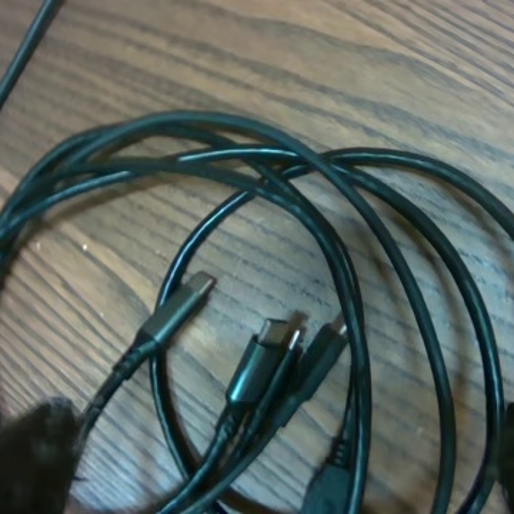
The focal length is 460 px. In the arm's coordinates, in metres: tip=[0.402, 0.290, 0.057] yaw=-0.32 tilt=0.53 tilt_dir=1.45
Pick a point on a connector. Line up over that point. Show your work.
Connector: pixel (276, 337)
Where the gripper would land: (314, 380)
Error right in the image ≈ -0.013 m
Error up in the image ≈ 0.013 m
Image right, in the arm's axes = (cos(yaw), sin(yaw)) = (cos(-0.32), sin(-0.32)) = (0.949, -0.315)
Image up, in the arm's axes = (-sin(yaw), cos(yaw)) = (0.315, 0.949)
Move = error right × image right + error up × image up = -0.013 × (0.949, -0.315) + 0.013 × (0.315, 0.949) = (-0.008, 0.016) m
Goal = tip + move = (0.402, 0.290) + (-0.008, 0.016) = (0.394, 0.306) m
Distance to move = √((-0.008)² + 0.016²) = 0.018 m
Already lined up (within 0.02 m)? 0.018 < 0.02, so yes
